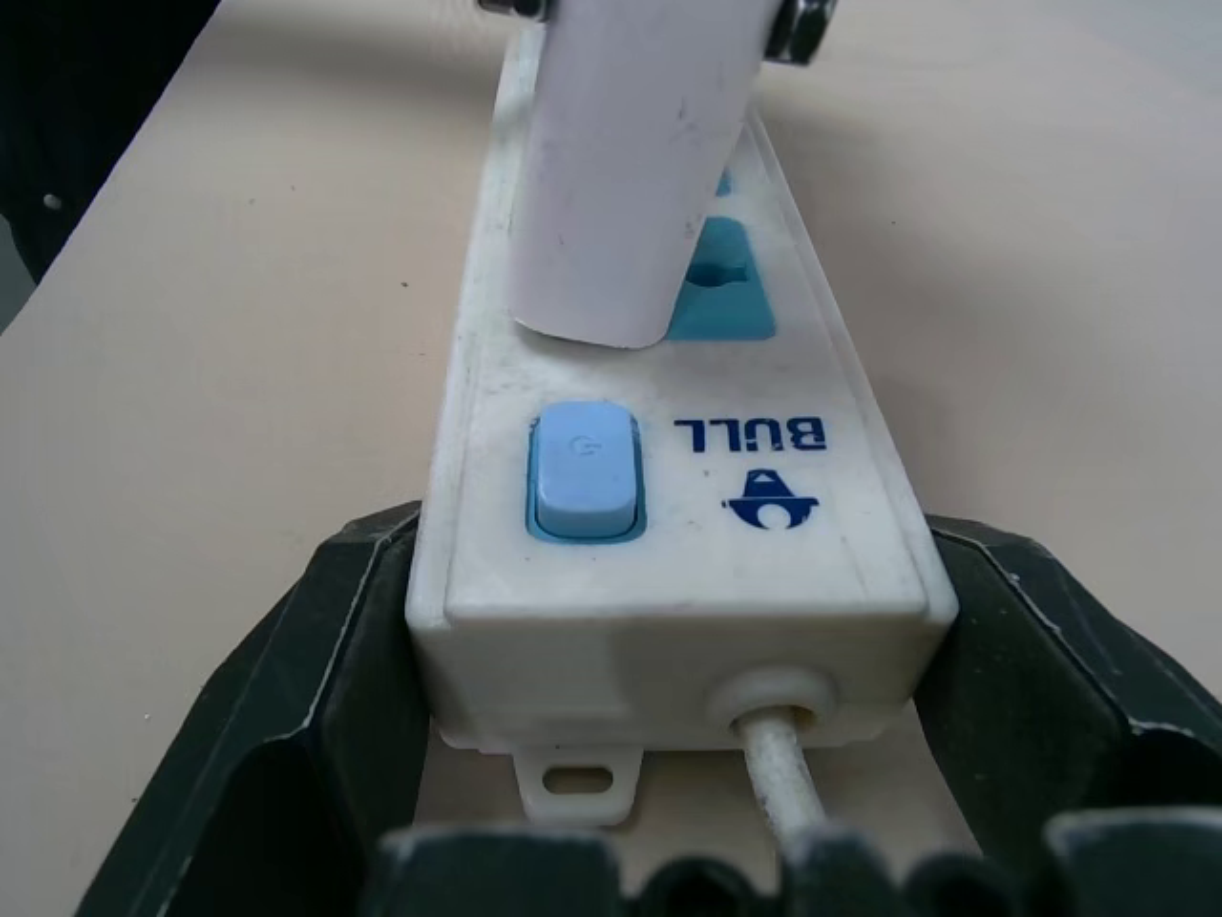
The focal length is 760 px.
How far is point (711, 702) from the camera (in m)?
0.079
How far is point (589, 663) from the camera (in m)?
0.075
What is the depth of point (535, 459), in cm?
8.1
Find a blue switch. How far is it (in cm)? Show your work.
Position in the image: (583, 447)
Edges: (531, 470), (638, 470)
Span in pixels = 638 - 531 = 107 px
Physical span ≈ 1.1 cm
Depth = focal length * physical span / span in pixels = 760 * 1.1 / 107 = 7.8 cm
